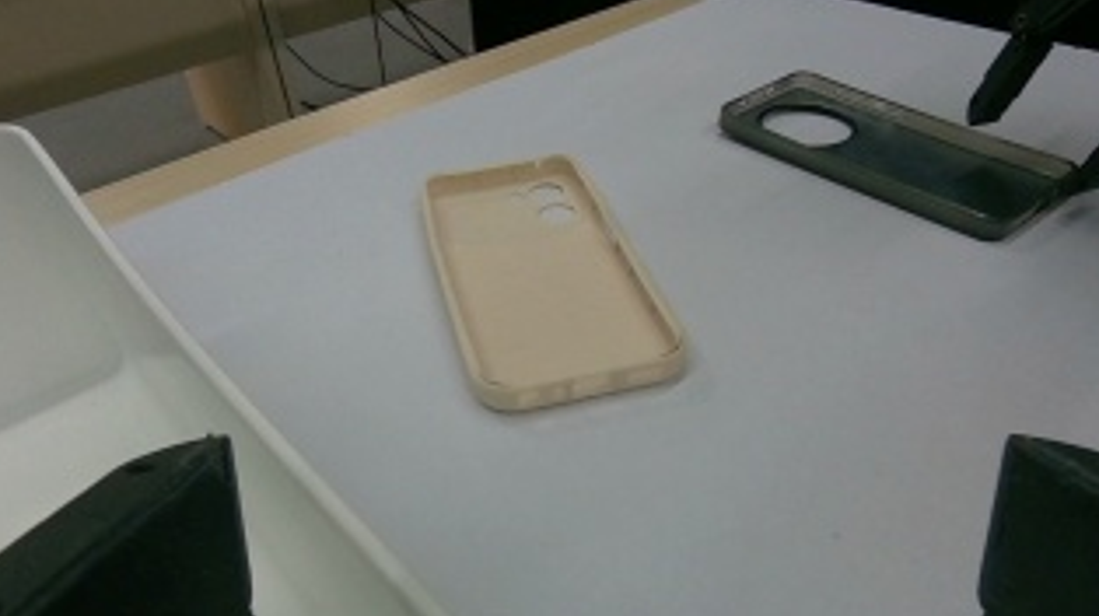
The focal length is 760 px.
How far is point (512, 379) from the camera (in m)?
0.283
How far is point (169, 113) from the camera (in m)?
2.214
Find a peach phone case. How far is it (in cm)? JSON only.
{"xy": [547, 281], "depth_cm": 32.7}
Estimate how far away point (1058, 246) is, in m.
0.337
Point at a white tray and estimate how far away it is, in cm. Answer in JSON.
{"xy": [341, 512], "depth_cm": 11.8}
